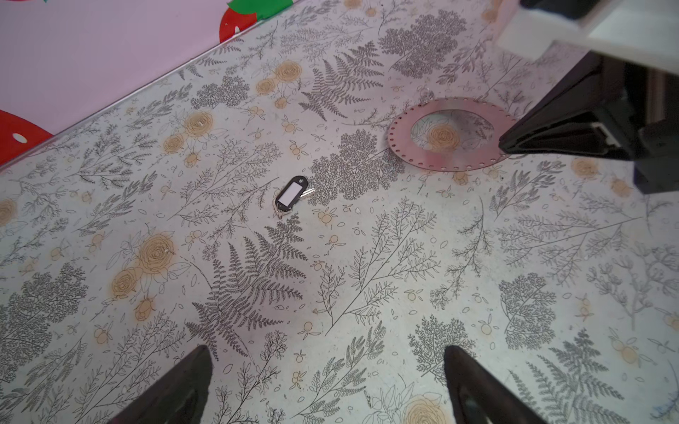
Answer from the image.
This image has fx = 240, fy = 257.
### How far past the fingertips, in the pointing direction, is the floral table cover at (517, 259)?
14.0 cm ahead.

### is the floral table cover more right than the gripper fingers
Yes.

